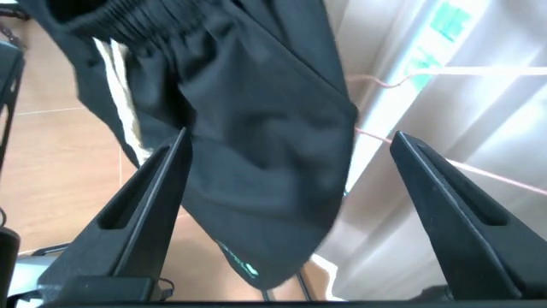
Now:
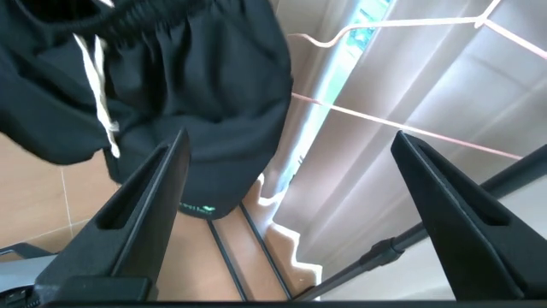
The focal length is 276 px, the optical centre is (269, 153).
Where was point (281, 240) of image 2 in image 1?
[320, 272]
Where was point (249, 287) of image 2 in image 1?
out of view
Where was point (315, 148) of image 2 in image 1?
[364, 180]
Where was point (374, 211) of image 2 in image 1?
[425, 252]
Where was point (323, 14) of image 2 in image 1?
[380, 52]
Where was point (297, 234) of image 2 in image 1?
[338, 267]
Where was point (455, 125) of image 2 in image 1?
[524, 169]
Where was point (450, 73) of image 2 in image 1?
[518, 116]
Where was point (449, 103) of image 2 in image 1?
[517, 146]
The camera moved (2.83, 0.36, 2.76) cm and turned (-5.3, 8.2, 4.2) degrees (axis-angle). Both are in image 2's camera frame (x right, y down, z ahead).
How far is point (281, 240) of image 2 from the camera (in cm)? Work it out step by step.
Same point in image 1: (320, 272)
Lens distortion: small
With the camera's turn undone = (320, 272) rotated by (5.3, -8.2, -4.2) degrees = (286, 239)
Shift in x = 286 - 281 = 5 px, too small to triangulate
Depth by eye ≈ 123.4 cm
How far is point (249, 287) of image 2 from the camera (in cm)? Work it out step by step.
Same point in image 1: out of view, so can't triangulate
Depth by eye ≈ 109.7 cm
